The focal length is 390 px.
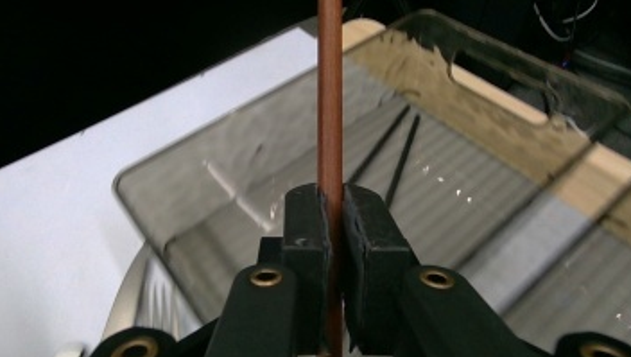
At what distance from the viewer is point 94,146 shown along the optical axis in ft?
1.079

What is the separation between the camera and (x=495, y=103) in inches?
12.05

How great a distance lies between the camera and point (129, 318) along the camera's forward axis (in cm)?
23.1

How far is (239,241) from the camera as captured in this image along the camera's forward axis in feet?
0.876

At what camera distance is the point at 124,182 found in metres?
0.210

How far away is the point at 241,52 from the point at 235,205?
7.73 inches

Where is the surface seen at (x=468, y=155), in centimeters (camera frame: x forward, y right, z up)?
(31.1, 11.8, 1.8)

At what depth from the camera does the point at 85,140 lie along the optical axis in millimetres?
333

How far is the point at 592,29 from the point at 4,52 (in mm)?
1555

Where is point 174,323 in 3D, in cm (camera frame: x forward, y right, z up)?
(22.9, -8.6, -8.8)

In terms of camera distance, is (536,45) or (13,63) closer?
(13,63)

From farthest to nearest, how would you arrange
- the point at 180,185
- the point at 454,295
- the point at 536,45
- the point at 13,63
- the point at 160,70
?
the point at 536,45
the point at 160,70
the point at 13,63
the point at 180,185
the point at 454,295

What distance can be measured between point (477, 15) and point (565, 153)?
108.3cm

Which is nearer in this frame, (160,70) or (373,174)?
(373,174)

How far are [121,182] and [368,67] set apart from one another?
0.652 ft

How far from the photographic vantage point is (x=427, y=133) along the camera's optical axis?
0.325 metres

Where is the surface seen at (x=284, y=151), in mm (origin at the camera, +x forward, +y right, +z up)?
(296, -24, 20)

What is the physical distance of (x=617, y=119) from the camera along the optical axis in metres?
0.235

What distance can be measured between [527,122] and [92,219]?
32.9 cm

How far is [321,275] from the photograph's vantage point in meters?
0.074

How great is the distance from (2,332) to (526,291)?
325mm

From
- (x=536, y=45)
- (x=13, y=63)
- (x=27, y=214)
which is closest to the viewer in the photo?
(x=27, y=214)

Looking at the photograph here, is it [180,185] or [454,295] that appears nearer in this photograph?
[454,295]
